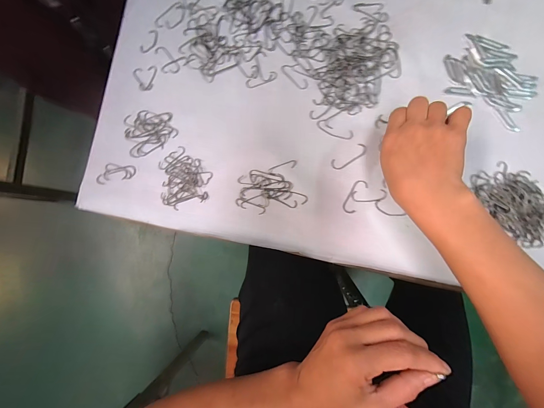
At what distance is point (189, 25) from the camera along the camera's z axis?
377 mm

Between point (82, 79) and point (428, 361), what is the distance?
39.41 inches

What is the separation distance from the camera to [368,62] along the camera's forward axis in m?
0.35

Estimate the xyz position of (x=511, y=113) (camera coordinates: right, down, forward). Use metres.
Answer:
(0.295, -0.111, 0.326)

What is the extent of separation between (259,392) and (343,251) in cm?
17.4

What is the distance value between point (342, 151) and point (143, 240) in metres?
1.06

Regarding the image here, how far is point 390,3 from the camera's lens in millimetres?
350

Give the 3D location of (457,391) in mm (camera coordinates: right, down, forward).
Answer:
(258, 262, 368)

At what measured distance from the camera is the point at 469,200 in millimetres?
219

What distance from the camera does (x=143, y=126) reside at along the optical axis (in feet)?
1.20

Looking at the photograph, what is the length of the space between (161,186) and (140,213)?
0.05 metres

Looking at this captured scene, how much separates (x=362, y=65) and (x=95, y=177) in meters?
0.39

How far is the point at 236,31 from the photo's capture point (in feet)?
1.21

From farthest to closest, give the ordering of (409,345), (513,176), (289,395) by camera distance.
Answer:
(513,176) > (289,395) > (409,345)

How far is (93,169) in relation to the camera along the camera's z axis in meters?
0.36

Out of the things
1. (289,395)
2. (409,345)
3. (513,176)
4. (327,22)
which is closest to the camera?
(409,345)

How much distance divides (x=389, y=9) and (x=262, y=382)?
0.47 meters

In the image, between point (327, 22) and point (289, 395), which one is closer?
point (289, 395)

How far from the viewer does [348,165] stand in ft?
1.11

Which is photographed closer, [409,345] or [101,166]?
[409,345]

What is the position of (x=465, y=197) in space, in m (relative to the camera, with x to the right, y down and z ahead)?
(0.161, -0.006, 0.220)

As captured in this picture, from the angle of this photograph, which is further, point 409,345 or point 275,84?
point 275,84

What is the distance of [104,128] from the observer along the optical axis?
1.206ft
